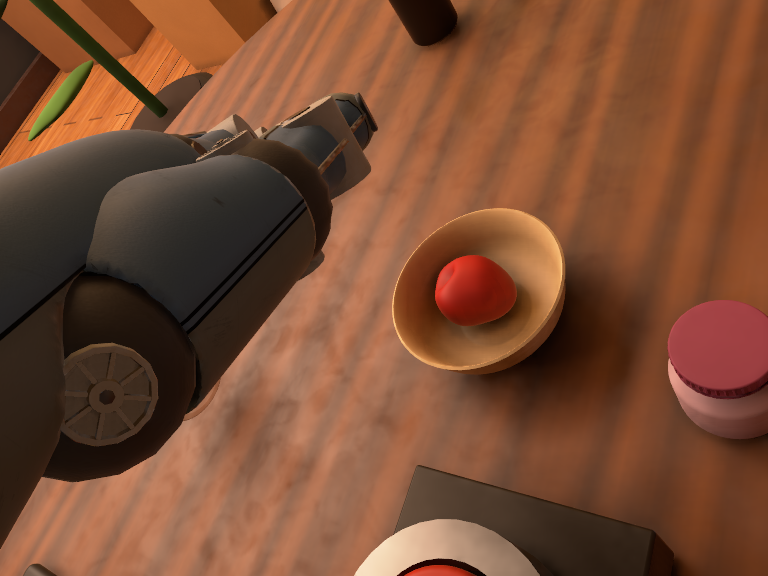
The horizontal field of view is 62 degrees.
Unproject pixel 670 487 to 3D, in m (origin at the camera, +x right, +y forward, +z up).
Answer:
(0.151, 0.336, -0.105)

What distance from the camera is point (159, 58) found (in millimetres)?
3164

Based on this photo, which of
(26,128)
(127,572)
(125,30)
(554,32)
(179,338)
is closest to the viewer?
(179,338)

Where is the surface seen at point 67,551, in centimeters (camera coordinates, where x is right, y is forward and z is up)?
(-27.2, 54.9, -22.7)

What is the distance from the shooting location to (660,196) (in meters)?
0.43

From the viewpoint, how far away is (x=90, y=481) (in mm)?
580

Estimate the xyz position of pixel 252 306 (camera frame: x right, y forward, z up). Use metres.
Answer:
(-0.029, 0.138, -0.004)

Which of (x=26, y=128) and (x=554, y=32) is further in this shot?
(x=26, y=128)

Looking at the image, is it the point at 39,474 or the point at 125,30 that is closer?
the point at 39,474

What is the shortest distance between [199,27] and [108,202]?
9.031ft

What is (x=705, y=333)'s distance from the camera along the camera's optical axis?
12.08 inches

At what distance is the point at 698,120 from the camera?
442 millimetres

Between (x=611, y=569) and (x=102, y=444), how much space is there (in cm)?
25.5

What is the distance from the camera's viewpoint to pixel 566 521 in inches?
12.03

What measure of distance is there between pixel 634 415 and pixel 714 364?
77mm

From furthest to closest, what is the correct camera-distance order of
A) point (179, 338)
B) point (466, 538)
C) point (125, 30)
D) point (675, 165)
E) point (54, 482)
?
point (125, 30) → point (54, 482) → point (675, 165) → point (466, 538) → point (179, 338)

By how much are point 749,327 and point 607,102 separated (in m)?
0.25

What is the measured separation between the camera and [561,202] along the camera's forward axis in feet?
1.53

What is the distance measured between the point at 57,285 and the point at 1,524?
0.123 ft

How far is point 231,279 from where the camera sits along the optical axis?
13.2 cm

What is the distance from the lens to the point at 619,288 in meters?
0.41

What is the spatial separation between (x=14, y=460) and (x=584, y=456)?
1.094ft

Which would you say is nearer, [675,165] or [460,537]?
[460,537]
